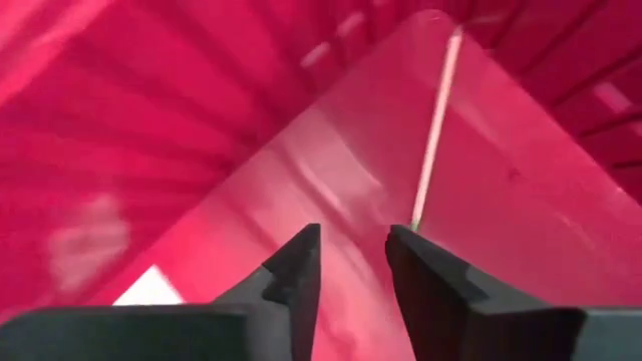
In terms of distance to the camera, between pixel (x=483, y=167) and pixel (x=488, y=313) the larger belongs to pixel (x=483, y=167).
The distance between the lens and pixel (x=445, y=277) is 3 inches.
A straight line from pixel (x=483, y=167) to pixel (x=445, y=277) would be 7 inches long.
